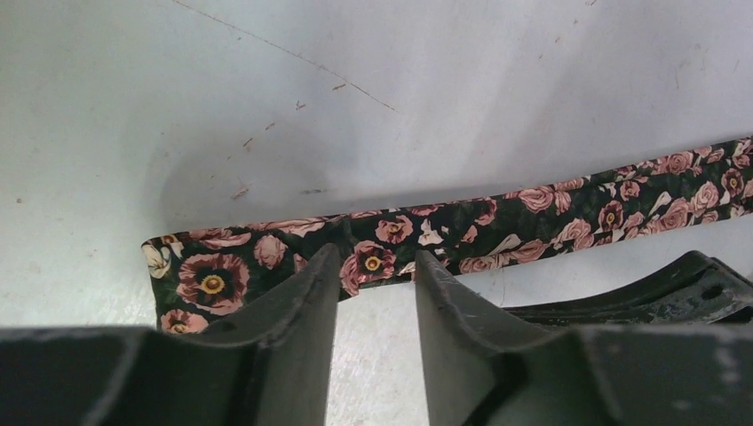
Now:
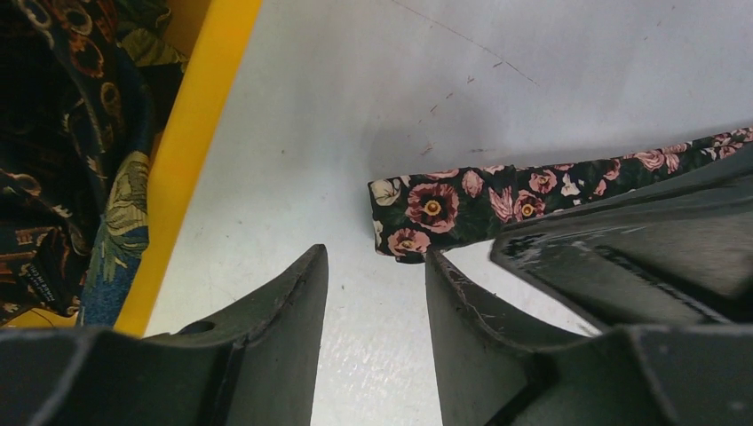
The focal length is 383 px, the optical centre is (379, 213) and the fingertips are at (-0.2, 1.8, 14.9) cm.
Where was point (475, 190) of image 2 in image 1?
[273, 260]
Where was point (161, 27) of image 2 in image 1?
out of view
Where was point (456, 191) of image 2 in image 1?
[246, 262]
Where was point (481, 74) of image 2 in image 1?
[316, 98]
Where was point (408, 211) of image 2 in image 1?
[180, 288]
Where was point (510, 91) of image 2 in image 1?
[357, 120]
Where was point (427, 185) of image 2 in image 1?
[205, 257]
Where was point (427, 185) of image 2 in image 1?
[205, 256]
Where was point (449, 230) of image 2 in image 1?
[235, 311]
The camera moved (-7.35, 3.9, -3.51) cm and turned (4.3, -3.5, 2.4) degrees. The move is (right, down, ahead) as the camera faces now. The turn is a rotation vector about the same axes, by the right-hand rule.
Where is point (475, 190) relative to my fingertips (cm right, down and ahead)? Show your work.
Match in image 1: (273, 260)
Lens distortion: small
With the camera's turn undone = (273, 260) rotated by (-4.3, 3.5, -2.4) degrees = (299, 293)
Disparity in x = 299 - 475 = -176 px
Pixels from centre = 299 - 379 = -80 px
Depth = (focal length * move right - pixels from centre * move ahead) / disparity = (383 * (-7.35) - (-80) * (-3.51)) / (-176) = (-2815.05 - 280.8) / (-176) = -3095.85 / (-176) = 17.6 cm
Right of the camera = (x - centre x) * depth / focal length = (475 - 379) * 17.6 / 383 = 4.4 cm
Down from the camera = (y - centre y) * depth / focal length = (190 - 213) * 17.6 / 383 = -1.1 cm
From the fingertips = (right, down, depth) - fingertips = (4.4, -1.1, 17.6) - (-0.2, 1.8, 14.9) = (4.6, -2.9, 2.7) cm
Is that point where the fingertips would close? no
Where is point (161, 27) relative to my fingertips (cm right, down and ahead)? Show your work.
Match in image 1: out of view, so can't triangulate
Estimated depth: about 13.5 cm
Right of the camera = (x - centre x) * depth / focal length = (161 - 379) * 13.5 / 383 = -7.7 cm
Down from the camera = (y - centre y) * depth / focal length = (27 - 213) * 13.5 / 383 = -6.6 cm
From the fingertips = (right, down, depth) - fingertips = (-7.7, -6.6, 13.5) - (-0.2, 1.8, 14.9) = (-7.5, -8.4, -1.4) cm
Is that point where the fingertips would close? no
